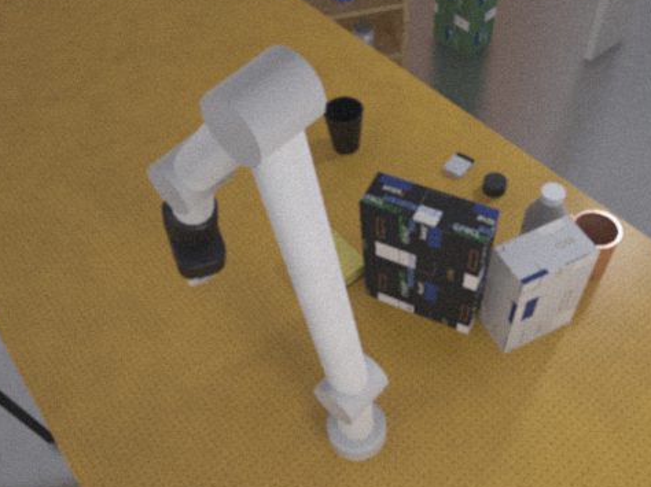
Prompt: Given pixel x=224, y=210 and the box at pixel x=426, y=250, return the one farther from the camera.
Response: pixel x=224, y=210

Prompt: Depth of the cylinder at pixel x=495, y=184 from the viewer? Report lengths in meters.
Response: 1.032 m

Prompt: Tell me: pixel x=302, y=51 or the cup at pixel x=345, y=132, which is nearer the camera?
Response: the cup at pixel x=345, y=132

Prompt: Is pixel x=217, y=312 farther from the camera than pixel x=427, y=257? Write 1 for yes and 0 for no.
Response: 1

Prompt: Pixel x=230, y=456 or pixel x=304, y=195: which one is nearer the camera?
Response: pixel x=304, y=195

